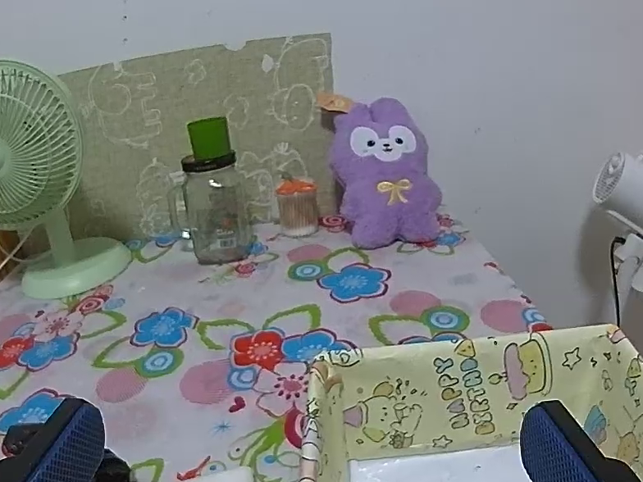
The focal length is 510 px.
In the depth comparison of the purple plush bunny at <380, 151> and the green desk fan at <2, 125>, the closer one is the green desk fan.
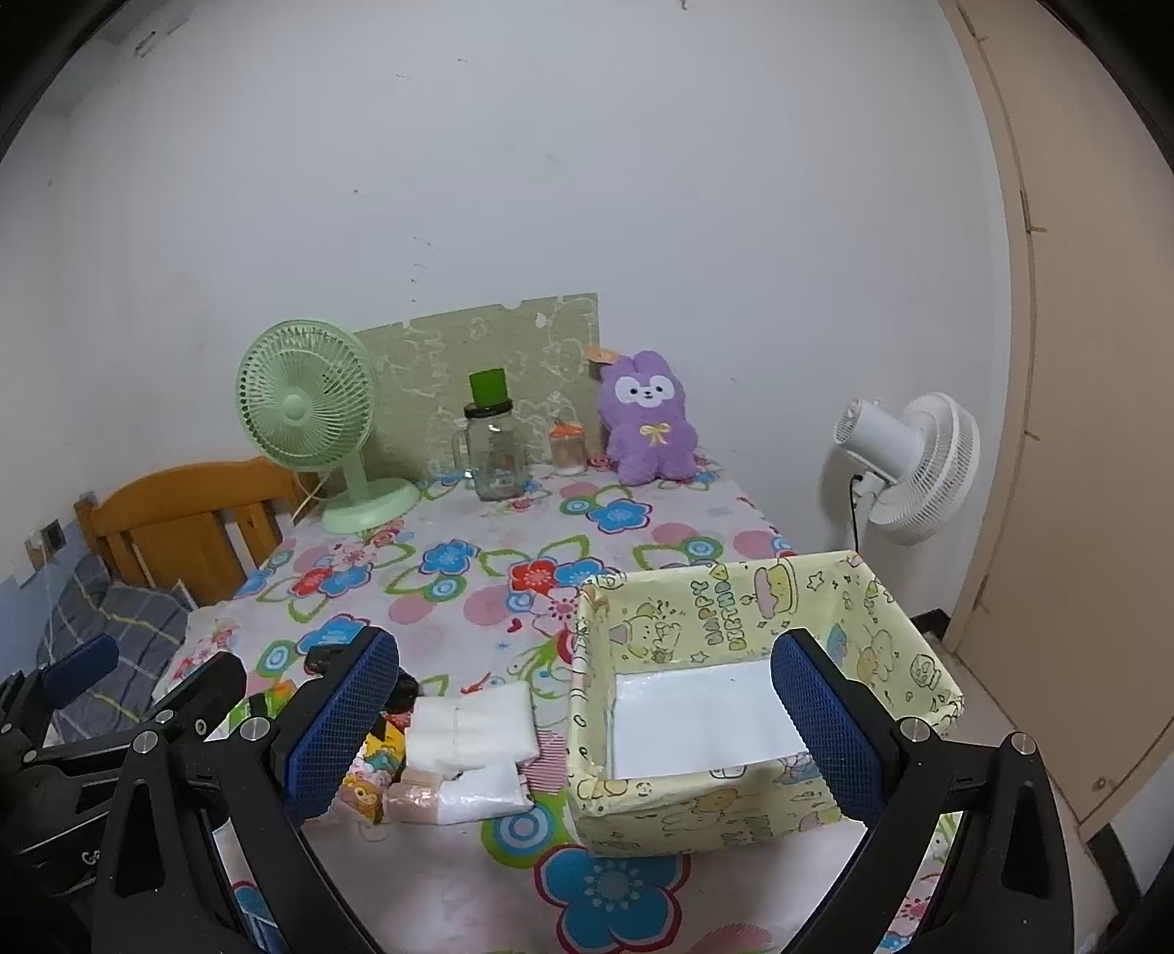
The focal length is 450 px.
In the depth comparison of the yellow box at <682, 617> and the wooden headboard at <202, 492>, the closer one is the yellow box.
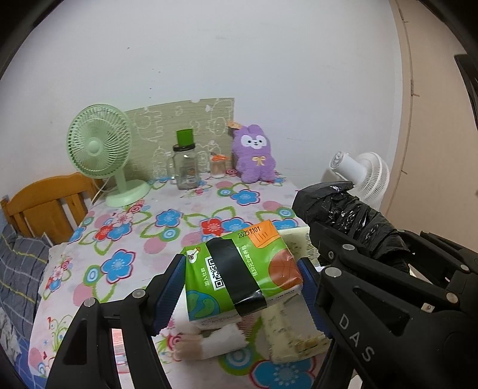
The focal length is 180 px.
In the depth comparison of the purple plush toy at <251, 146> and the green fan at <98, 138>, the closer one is the green fan.
